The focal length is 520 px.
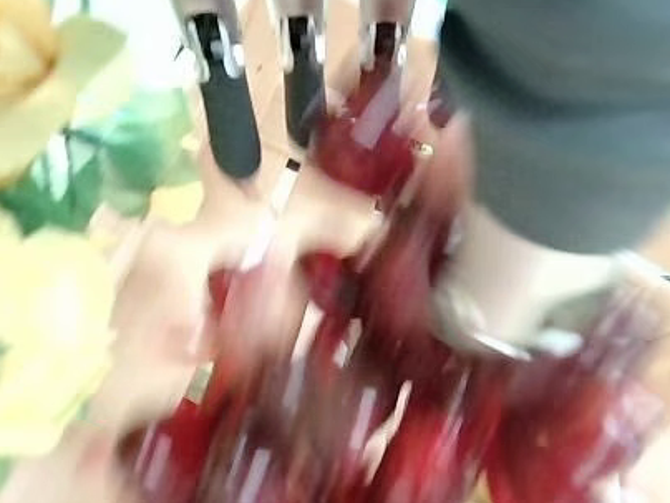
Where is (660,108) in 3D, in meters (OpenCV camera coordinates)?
(0.035, -0.015, 0.055)

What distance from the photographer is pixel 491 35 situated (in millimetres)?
55

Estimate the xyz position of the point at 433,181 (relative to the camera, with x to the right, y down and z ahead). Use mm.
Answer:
(22, -15, 114)

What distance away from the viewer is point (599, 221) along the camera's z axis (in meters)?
0.070

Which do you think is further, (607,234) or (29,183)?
(29,183)

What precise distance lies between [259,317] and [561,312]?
0.064 metres

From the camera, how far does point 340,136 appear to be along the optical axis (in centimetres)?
13.1

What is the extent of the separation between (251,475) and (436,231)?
2.35 inches

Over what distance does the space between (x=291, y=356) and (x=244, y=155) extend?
70 millimetres

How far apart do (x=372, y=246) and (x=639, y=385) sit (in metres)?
0.058

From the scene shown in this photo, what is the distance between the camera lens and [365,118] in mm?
131

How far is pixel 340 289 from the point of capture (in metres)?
0.114

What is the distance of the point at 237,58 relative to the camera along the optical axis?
13.0cm

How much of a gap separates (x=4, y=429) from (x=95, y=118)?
0.071 m

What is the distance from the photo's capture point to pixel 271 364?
112mm

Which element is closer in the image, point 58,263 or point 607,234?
point 607,234

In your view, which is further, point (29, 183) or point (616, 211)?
point (29, 183)

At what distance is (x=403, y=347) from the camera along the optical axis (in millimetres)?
106

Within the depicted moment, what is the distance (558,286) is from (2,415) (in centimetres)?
10.6

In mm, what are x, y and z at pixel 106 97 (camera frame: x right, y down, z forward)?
(-55, -37, 126)

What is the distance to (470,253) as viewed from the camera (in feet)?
0.297
